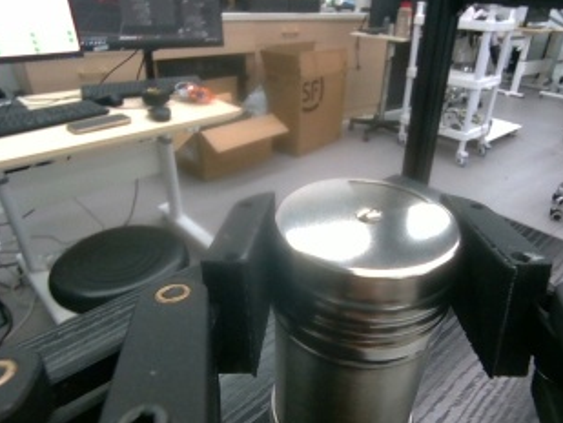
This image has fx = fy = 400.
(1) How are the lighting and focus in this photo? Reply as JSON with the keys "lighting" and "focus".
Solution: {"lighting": "bright indoor light with strong reflections on shiny metal", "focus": "slightly soft overall"}
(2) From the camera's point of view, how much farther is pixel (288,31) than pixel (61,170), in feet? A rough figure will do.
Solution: It's 4 feet deeper.
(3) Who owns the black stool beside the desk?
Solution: The photo can't show that.
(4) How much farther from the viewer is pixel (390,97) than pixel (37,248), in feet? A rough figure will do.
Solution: By about 5 feet.
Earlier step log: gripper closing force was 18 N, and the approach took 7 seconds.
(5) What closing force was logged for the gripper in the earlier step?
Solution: 18 N
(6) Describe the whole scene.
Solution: A black two-fingered gripper is around a shiny metal canister above a dark, streaked surface. Behind it is an office or lab with a desk holding monitors and keyboards, a round black stool, and cardboard boxes on a grey floor. A white wheeled cart stands further back on the right.
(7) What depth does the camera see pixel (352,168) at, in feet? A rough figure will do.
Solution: Somewhere near 8 feet.
